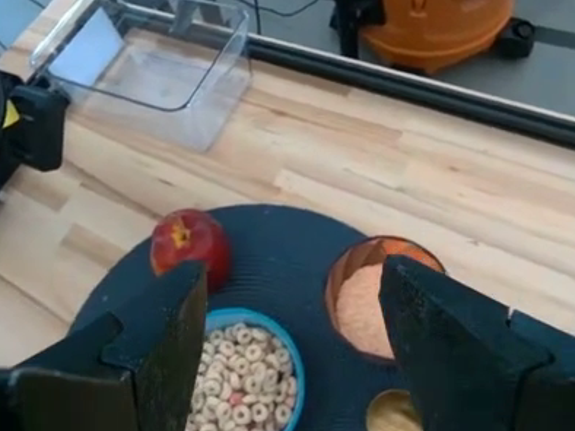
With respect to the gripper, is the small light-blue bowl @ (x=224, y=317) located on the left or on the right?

left

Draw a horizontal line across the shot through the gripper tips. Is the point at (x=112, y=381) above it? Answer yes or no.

no

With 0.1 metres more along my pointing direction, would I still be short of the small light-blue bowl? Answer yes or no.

yes

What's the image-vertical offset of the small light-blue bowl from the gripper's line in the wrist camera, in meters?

down 0.193

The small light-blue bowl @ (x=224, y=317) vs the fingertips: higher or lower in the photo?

lower

